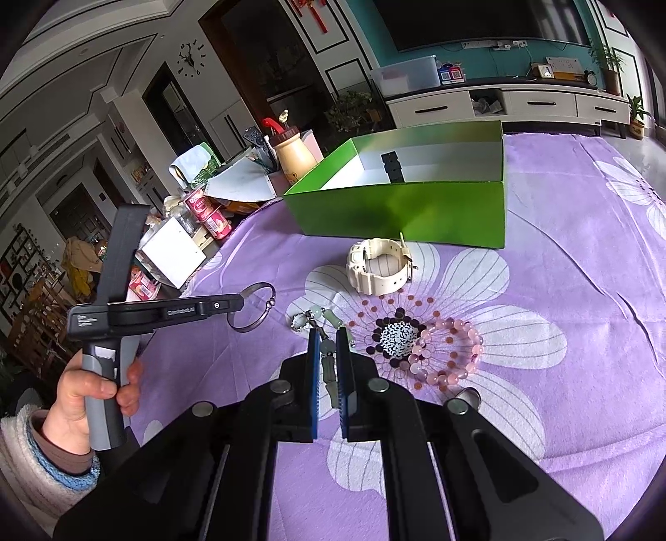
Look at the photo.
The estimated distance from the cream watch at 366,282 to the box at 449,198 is 10.9 cm.
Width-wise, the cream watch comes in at 6.2 cm.
